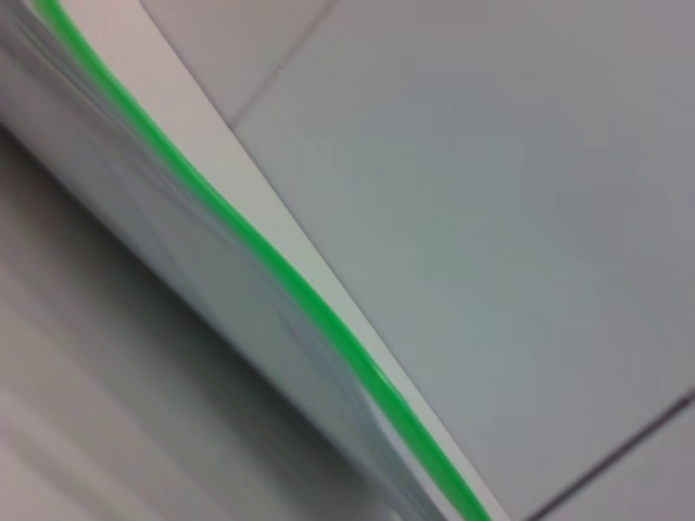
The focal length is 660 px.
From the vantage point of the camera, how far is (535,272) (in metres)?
0.40

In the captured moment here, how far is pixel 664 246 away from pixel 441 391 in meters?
0.17

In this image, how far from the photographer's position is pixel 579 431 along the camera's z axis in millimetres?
387

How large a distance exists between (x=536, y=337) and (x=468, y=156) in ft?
0.40

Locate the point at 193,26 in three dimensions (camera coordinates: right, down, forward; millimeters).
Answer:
(-149, -217, 611)

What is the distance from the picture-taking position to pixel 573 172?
38.2 centimetres

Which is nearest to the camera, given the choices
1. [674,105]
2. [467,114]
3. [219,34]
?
[674,105]

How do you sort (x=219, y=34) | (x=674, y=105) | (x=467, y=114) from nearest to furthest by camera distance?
(x=674, y=105) → (x=467, y=114) → (x=219, y=34)

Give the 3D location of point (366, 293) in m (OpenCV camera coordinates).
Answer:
(0.008, 0.023, 0.480)

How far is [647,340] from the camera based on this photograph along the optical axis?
1.189ft

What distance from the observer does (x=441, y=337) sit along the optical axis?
0.44 metres

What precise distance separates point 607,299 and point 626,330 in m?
0.02

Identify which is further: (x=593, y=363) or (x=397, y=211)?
(x=397, y=211)

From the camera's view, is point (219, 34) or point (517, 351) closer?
point (517, 351)

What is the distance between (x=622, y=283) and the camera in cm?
36.9

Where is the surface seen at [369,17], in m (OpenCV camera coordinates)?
(0.011, -0.178, 0.481)

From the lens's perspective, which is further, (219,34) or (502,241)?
(219,34)

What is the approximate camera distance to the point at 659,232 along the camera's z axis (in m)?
0.36

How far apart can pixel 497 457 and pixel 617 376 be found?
0.303 feet

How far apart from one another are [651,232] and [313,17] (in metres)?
0.31

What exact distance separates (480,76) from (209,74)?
0.916 feet

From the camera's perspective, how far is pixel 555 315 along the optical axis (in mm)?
393

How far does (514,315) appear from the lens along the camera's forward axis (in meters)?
0.41
